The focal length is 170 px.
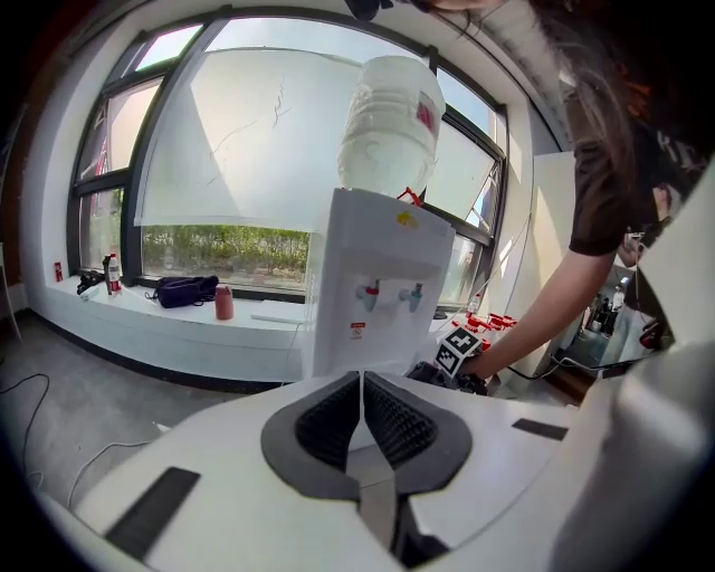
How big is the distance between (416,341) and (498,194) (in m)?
1.593

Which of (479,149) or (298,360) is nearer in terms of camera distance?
(298,360)

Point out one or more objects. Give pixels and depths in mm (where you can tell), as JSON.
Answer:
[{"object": "water bottle", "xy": [389, 122]}, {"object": "dispenser", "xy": [380, 279], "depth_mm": 330}]

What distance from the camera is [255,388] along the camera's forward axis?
25.20 inches

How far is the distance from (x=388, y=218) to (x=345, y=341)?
270 millimetres

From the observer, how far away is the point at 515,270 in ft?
3.512

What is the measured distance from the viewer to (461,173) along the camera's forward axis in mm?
1031

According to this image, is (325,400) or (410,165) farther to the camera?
(410,165)

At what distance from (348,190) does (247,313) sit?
70.3cm

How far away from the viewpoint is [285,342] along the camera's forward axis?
0.634 meters

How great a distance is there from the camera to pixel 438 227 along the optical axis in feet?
1.114

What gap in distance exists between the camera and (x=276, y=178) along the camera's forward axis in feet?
2.444

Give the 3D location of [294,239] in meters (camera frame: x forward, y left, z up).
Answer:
(0.889, 0.371, 0.272)

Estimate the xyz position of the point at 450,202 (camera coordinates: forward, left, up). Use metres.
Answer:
(1.079, -0.660, 0.629)

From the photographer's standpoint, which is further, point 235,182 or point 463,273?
point 463,273

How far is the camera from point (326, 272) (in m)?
0.286

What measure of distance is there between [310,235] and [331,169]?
386mm

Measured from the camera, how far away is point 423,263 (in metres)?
0.355
